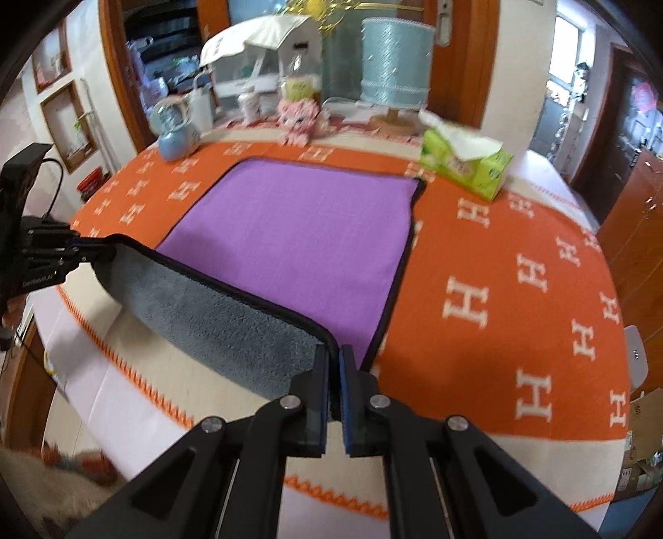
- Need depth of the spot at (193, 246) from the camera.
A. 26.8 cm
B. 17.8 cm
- A.
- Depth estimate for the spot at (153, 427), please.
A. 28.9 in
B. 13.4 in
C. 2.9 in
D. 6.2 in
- D.
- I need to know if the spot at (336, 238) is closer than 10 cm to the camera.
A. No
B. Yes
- A.
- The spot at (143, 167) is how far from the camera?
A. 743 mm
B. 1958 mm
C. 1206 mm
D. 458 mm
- D.
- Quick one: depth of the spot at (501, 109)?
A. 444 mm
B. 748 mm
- A.
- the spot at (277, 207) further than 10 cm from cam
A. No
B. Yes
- B.
